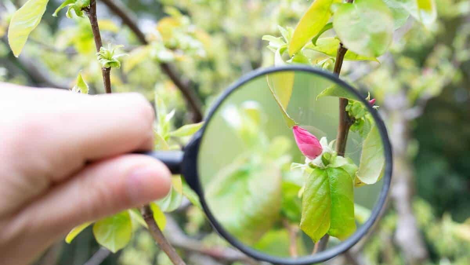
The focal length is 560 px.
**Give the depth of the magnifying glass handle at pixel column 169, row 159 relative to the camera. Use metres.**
Roughly 0.228 m

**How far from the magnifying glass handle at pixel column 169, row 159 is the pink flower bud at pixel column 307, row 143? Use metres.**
Roughly 0.070 m

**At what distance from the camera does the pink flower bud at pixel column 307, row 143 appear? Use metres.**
Roughly 0.263 m

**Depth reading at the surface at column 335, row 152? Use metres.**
Roughly 0.260 m

